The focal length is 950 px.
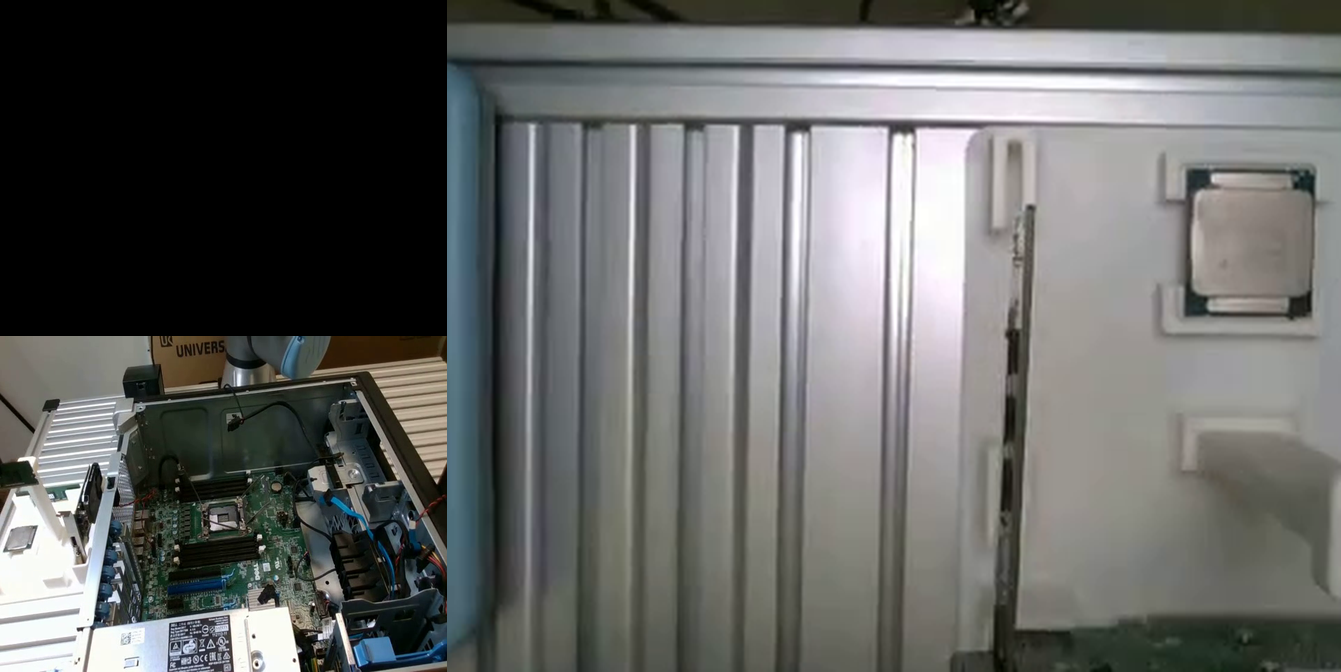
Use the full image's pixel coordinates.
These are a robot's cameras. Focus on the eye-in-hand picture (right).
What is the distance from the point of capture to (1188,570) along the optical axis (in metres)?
0.342

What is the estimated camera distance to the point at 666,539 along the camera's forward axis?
367mm

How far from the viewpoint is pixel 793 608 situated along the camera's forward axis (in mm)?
364

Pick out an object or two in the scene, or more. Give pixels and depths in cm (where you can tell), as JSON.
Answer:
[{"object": "thin dark card", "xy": [1013, 438]}, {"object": "ribbed aluminium desk", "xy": [699, 462], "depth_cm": 36.6}, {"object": "processor", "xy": [1250, 240], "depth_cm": 32.4}]

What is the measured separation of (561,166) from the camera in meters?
0.366

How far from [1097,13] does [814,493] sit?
981 mm

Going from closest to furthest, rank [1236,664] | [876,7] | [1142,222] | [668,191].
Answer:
[1236,664] → [1142,222] → [668,191] → [876,7]

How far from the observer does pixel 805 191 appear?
36.1 cm

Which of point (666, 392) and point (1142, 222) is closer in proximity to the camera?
point (1142, 222)

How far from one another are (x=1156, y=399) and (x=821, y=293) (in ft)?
0.430

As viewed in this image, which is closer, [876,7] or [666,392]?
[666,392]

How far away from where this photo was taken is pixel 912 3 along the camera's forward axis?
3.937 ft

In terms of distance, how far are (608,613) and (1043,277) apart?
0.210 meters

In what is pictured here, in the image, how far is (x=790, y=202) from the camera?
361 millimetres

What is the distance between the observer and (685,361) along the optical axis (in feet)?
1.202

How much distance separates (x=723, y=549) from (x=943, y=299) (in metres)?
0.128

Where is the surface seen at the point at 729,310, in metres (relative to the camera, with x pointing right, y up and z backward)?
(-0.063, 0.010, -0.363)

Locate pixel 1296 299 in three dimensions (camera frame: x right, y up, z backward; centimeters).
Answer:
(14.2, 1.3, -32.5)
